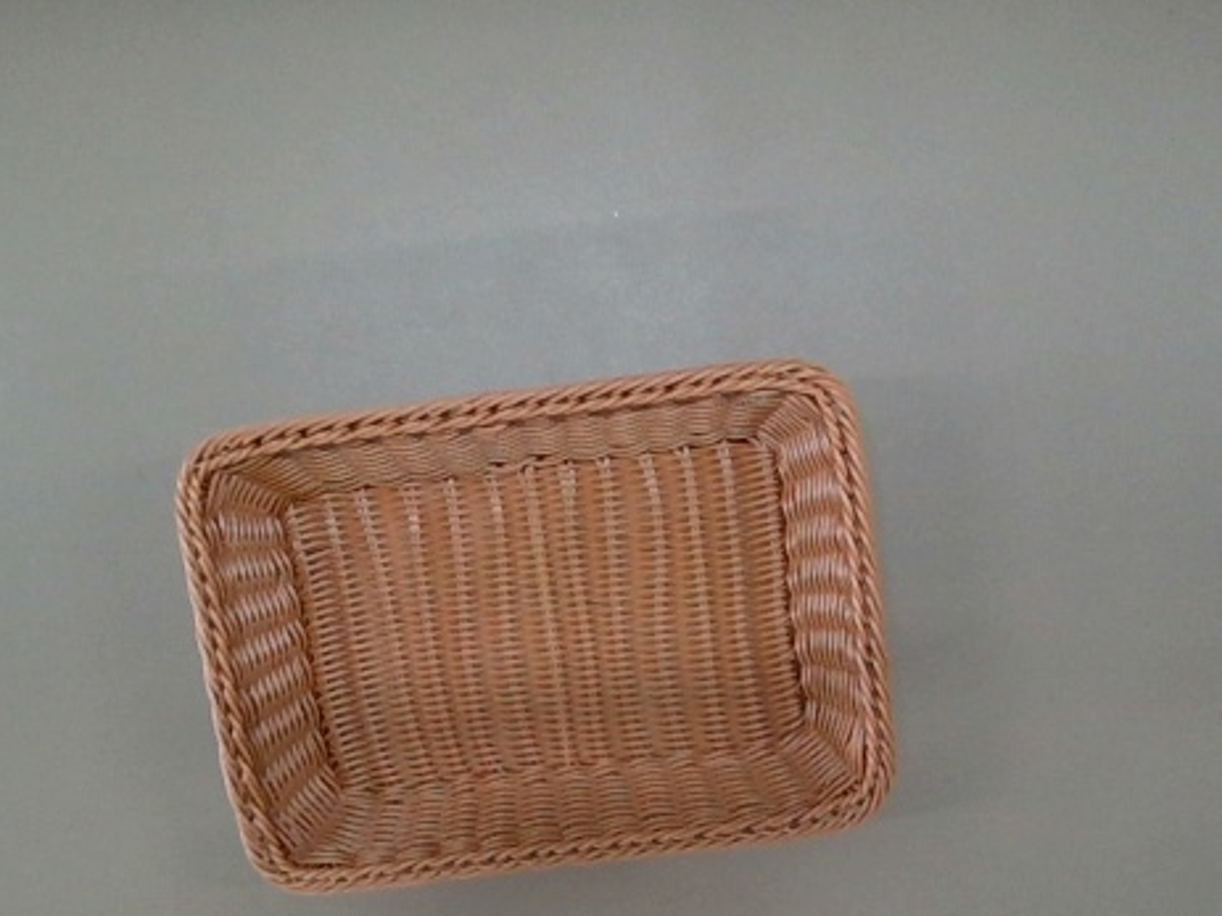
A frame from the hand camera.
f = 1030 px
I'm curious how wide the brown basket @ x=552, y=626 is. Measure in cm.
Approximately 33 centimetres.
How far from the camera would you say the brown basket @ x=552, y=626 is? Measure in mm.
Approximately 568 millimetres.
